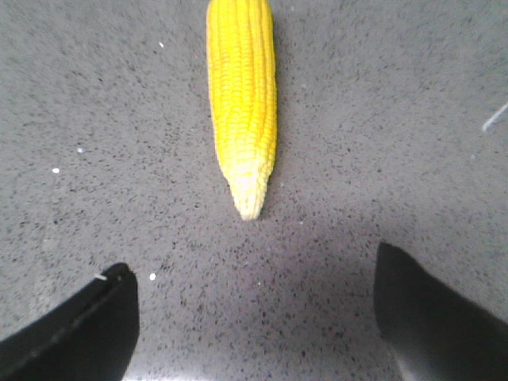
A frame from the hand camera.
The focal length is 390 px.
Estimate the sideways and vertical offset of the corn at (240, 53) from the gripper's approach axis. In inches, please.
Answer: Left by 0.5in, up by 2.3in.
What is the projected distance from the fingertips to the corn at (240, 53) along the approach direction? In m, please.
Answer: 0.188m.
